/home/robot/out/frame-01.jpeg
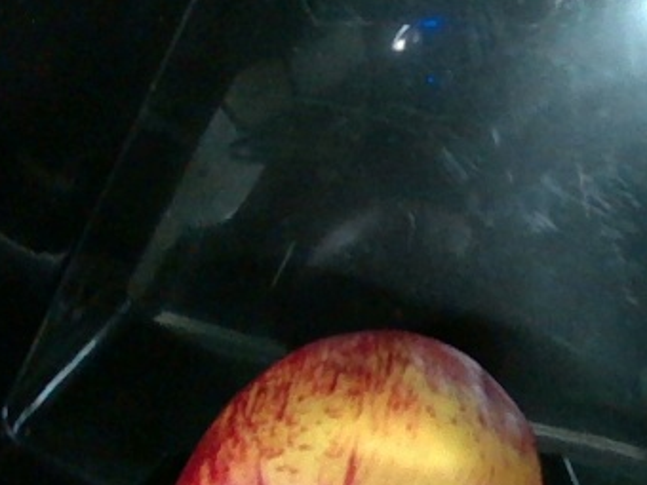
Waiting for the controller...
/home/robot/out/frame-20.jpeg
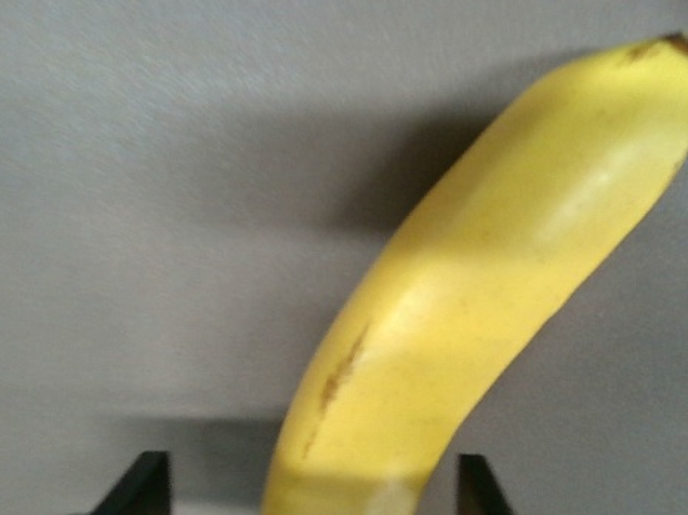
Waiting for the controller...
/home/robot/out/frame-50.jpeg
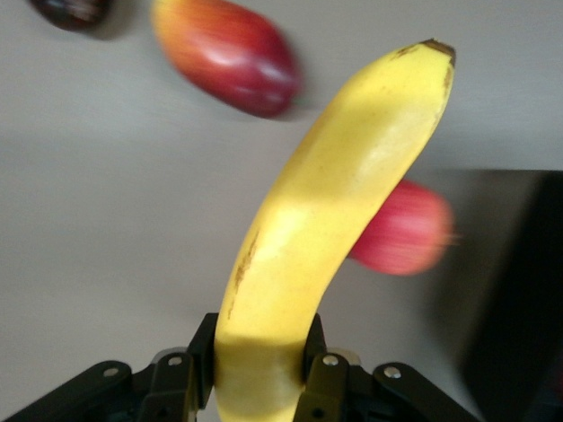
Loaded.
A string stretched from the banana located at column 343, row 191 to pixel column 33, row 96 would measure 32cm.
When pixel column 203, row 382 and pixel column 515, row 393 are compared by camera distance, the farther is pixel column 515, row 393.
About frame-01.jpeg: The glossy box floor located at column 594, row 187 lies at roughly 16cm from the camera.
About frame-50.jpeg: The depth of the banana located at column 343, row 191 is 11cm.
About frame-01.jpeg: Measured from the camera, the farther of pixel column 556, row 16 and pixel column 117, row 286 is pixel column 117, row 286.
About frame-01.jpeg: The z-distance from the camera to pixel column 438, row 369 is 14cm.
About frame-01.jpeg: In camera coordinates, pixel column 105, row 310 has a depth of 19cm.
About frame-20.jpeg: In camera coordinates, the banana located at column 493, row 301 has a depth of 12cm.
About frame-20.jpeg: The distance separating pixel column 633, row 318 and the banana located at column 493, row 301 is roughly 6cm.
